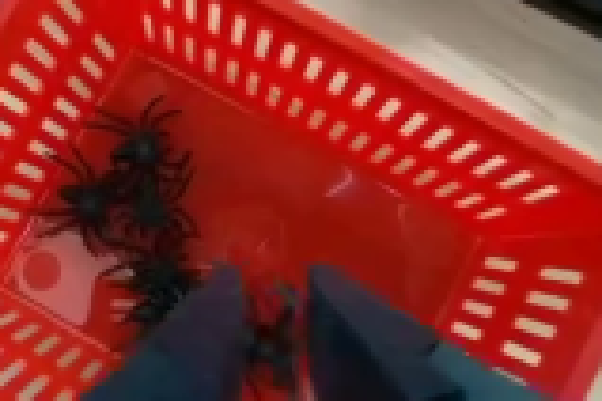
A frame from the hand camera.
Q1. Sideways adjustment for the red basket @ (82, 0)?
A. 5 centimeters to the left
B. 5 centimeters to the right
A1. A. 5 centimeters to the left

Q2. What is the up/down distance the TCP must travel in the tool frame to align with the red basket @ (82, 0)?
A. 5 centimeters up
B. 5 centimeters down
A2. A. 5 centimeters up

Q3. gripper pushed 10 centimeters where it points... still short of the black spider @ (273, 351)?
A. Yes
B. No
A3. B. No

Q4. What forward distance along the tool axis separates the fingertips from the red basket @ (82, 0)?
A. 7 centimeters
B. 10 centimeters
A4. A. 7 centimeters

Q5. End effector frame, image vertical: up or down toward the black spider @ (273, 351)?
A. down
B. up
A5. A. down

